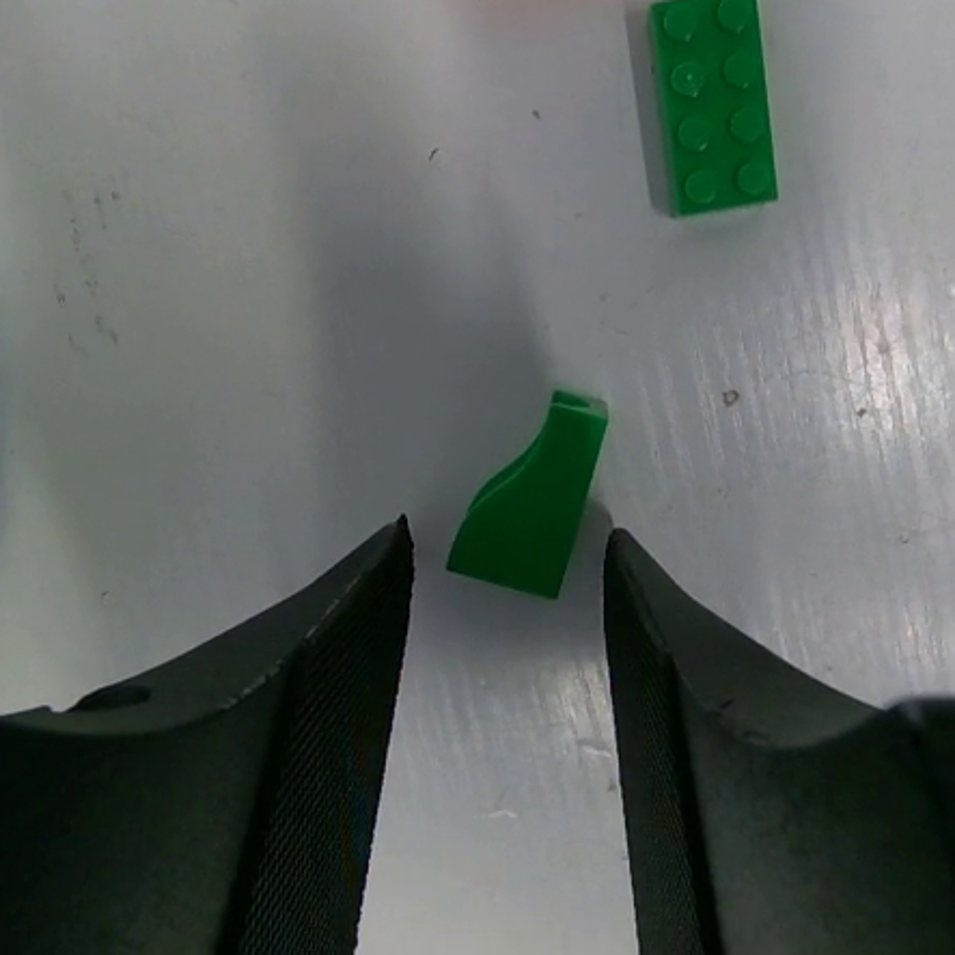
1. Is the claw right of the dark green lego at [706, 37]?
No.
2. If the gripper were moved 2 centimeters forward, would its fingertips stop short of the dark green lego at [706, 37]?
Yes.
